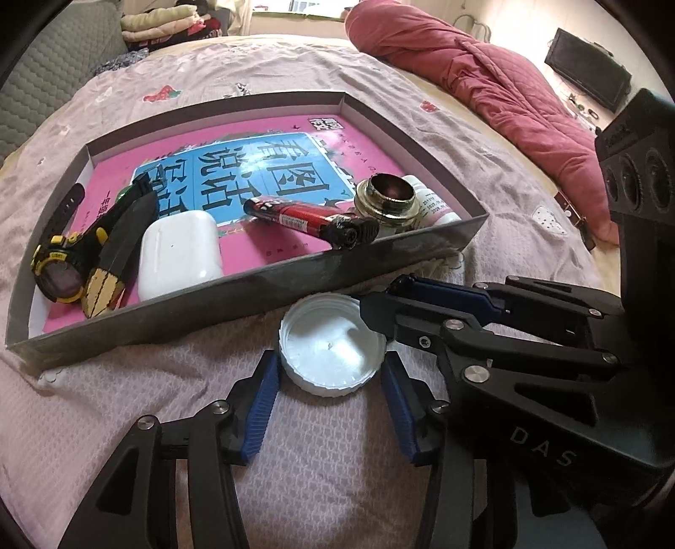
(1) Find the white jar lid. Give the pixel, then the depth in inches.
Solution: (332, 343), 4.7 inches
(2) the depth at the red lighter? Report lengths in inches. Tell me briefly.
Solution: Roughly 4.2 inches.
(3) At which pixel can you see the brass jar, and how far away, in inches?
Solution: (386, 203), 4.9 inches
(4) From the camera's point of view, is the white case more than 2 inches away? Yes or no?
Solution: Yes
